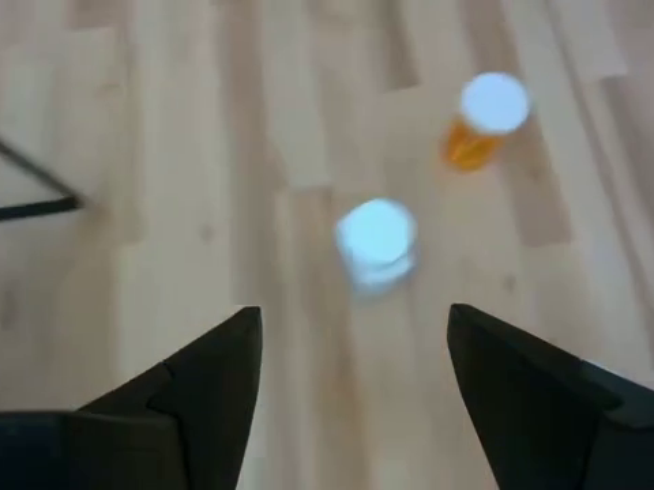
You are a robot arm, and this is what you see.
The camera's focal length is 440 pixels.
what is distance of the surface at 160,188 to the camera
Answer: Approx. 14.1 in
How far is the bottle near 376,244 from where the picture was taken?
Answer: Approx. 10.0 in
